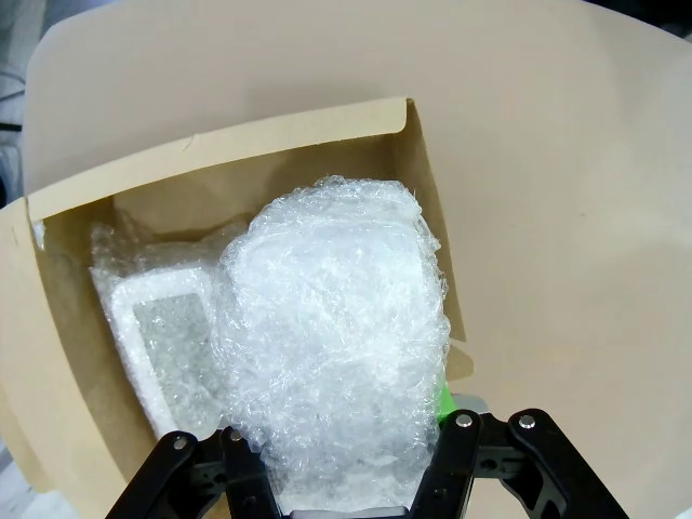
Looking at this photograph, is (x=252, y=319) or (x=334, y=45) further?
(x=334, y=45)

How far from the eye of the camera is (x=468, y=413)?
103 millimetres

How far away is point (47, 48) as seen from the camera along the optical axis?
0.639 ft

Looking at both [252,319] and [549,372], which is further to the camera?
[549,372]

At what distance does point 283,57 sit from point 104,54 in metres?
0.128

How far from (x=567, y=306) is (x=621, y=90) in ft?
0.544

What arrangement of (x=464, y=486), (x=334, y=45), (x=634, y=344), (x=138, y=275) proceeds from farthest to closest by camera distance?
(x=634, y=344) → (x=334, y=45) → (x=138, y=275) → (x=464, y=486)

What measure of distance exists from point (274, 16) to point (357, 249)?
0.188 metres

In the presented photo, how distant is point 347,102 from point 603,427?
0.341 meters

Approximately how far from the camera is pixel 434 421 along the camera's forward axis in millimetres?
100

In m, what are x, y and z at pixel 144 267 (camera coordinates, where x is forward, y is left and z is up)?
(0.183, 0.105, -0.001)

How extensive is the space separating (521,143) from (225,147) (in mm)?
182

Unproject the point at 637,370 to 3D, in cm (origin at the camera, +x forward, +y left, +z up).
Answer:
(27.0, -25.1, -9.1)

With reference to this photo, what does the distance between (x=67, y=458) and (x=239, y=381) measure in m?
0.199

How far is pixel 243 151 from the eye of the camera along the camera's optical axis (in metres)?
0.138

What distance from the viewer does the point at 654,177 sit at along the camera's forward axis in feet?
0.761

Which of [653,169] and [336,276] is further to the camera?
[653,169]

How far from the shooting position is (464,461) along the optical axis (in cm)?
8.4

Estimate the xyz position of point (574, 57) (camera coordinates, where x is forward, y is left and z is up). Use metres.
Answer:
(0.211, -0.154, 0.143)

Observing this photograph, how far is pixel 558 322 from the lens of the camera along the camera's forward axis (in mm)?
254

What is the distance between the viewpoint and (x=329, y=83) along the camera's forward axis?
214 millimetres

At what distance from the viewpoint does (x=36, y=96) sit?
0.203m

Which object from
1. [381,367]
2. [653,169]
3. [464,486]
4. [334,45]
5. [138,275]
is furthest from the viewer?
[653,169]
